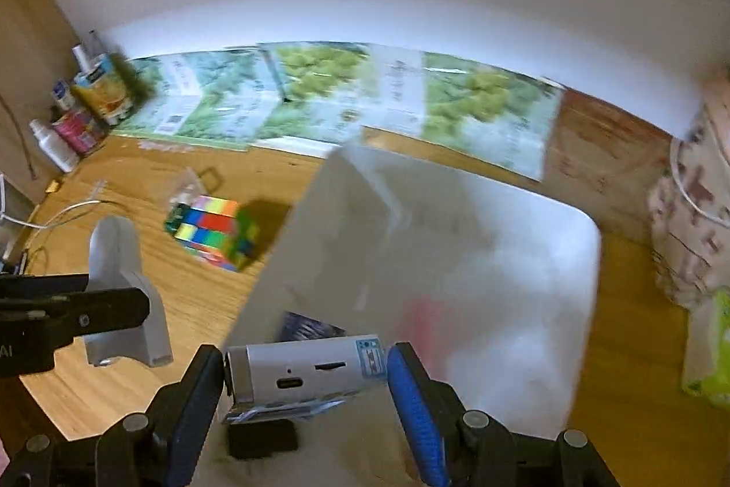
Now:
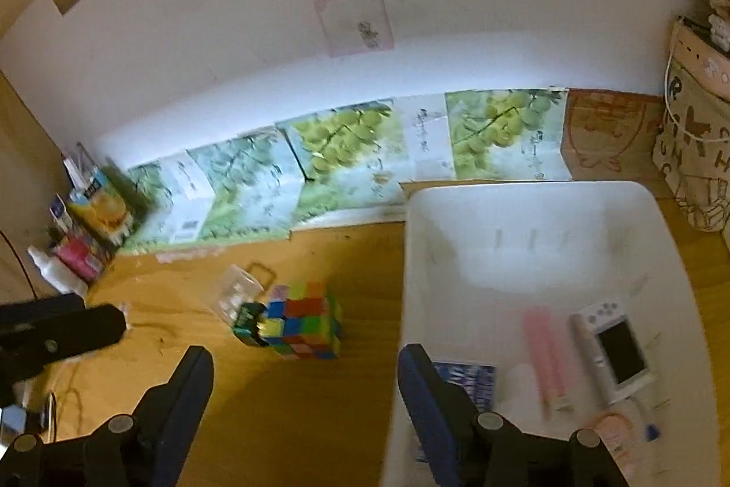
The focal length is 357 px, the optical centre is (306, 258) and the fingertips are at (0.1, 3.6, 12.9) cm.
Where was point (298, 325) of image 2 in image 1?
[205, 235]
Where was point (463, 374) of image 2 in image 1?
[313, 330]
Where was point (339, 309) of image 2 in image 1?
[255, 230]
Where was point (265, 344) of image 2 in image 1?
[180, 243]
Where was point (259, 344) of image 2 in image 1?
[177, 242]
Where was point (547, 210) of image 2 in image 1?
[478, 206]
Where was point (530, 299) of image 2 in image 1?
[430, 288]
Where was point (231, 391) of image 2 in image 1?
[151, 275]
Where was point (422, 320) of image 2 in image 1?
[313, 266]
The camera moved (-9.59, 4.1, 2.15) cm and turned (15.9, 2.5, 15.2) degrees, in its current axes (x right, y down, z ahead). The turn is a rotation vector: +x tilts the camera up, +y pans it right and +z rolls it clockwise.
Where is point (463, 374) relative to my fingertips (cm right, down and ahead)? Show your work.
In image 1: (313, 330)
Lens distortion: too large to triangulate
Depth by eye ≈ 24.1 cm
Right of the camera ≈ 11.8 cm
Down from the camera ≈ 8.8 cm
From the fingertips = (right, down, depth) - fingertips = (11.8, 8.8, 24.1) - (0.1, 3.6, 12.9) = (11.7, 5.2, 11.2) cm
Between the fingers? no
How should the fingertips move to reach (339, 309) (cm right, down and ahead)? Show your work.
In image 1: (255, 230)
Lens distortion: small
Without the rotation = (255, 230) rotated by (-15.9, -2.5, -15.2) degrees = (245, 346)
Disparity in x = 245 - 339 = -94 px
Pixels from centre = 245 - 306 = -61 px
Depth = (focal length × move right - pixels from centre × move ahead) / disparity = (357 × (-9.59) - (-61) × 2.15) / (-94) = (-3423.63 - (-131.15)) / (-94) = -3292.48 / (-94) = 35.0 cm
Right of the camera = (x - centre x) × depth / focal length = (339 - 306) × 35.0 / 357 = 3.2 cm
Down from the camera = (y - centre y) × depth / focal length = (309 - 258) × 35.0 / 357 = 5.0 cm
From the fingertips = (right, down, depth) - fingertips = (3.2, 5.0, 35.0) - (0.1, 3.6, 12.9) = (3.1, 1.4, 22.1) cm
Between the fingers? no
